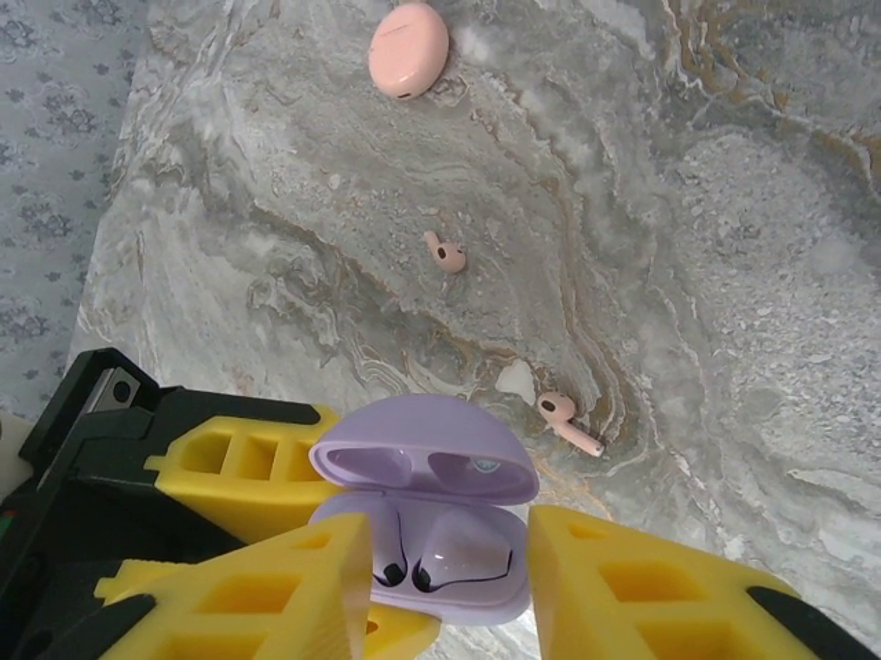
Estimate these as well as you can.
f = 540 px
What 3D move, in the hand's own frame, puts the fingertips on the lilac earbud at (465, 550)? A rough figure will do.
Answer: right: 0 cm / down: 1 cm / forward: 1 cm
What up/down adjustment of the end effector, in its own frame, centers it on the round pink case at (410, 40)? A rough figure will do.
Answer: up: 9 cm
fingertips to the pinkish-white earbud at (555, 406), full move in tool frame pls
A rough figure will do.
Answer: right: 5 cm / down: 5 cm / forward: 12 cm
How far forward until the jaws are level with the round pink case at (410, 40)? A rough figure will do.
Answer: roughly 25 cm
